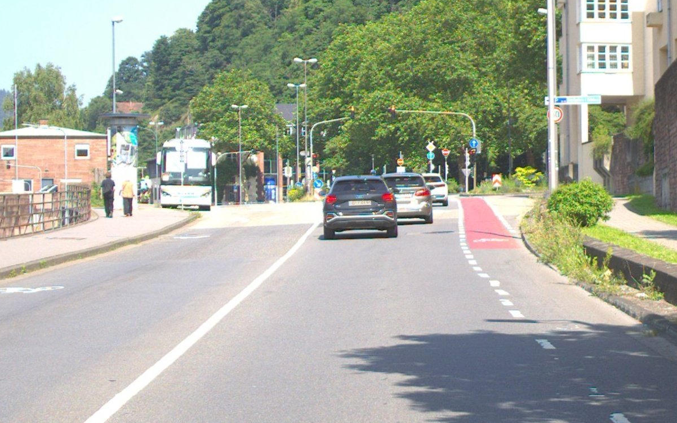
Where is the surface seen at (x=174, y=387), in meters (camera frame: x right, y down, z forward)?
(-1.19, 1.26, 14.04)

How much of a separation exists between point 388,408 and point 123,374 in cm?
317

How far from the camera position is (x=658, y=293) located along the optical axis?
885 inches

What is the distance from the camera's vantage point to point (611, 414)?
1225 centimetres

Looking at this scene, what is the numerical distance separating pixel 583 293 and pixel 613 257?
10.9ft

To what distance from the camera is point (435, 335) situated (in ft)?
59.7

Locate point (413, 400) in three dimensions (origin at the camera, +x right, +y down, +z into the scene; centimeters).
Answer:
(51, 127, 1306)

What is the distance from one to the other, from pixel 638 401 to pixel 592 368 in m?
2.24

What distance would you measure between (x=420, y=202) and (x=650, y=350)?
39378 millimetres

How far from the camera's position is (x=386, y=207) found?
148 feet

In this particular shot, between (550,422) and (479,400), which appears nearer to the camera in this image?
(550,422)

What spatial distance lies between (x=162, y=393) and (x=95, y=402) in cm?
65

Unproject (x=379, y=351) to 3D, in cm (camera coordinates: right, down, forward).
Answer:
(36, 120, 1666)

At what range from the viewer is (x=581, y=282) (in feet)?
86.3

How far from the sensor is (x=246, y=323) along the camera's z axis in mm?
19883

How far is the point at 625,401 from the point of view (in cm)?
1299

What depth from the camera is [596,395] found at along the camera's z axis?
13428 mm

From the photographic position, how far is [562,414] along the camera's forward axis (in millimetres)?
12162

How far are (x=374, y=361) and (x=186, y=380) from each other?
1939 mm
